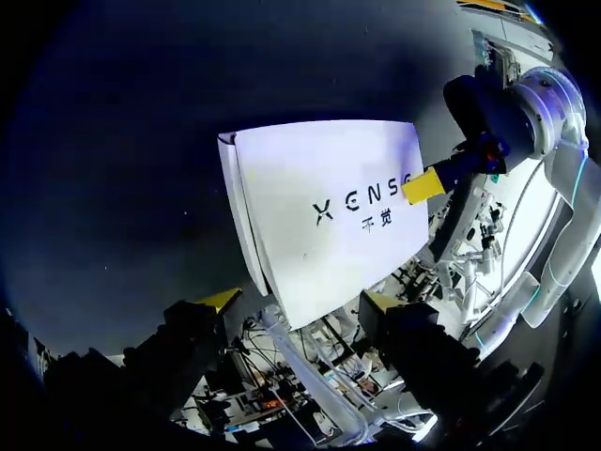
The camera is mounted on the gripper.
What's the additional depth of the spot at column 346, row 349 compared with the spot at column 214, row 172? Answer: 1.125 m
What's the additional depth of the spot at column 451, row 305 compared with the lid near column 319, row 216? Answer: 3.930 m
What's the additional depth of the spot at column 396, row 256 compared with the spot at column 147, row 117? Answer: 0.089 m
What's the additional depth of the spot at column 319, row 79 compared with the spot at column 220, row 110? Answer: 0.024 m
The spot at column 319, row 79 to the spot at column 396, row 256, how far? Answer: 0.180 m
